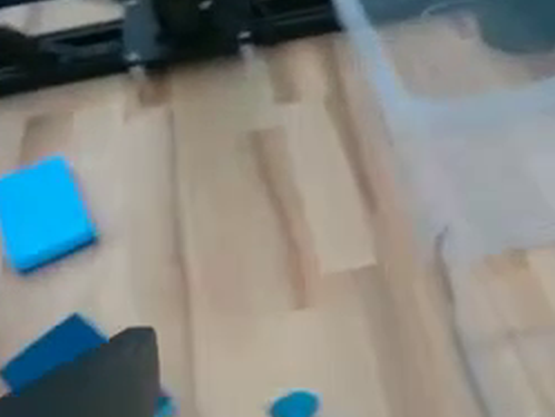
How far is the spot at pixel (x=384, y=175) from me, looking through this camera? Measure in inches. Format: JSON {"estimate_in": 22.1}
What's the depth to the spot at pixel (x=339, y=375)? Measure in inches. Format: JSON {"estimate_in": 17.3}
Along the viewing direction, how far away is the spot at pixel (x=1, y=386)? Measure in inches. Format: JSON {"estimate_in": 18.5}
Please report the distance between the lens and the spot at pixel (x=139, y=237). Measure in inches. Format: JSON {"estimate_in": 21.7}
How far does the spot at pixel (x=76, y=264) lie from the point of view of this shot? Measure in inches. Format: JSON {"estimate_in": 21.3}
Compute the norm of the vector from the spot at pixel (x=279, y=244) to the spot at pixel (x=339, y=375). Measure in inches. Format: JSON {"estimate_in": 4.8}
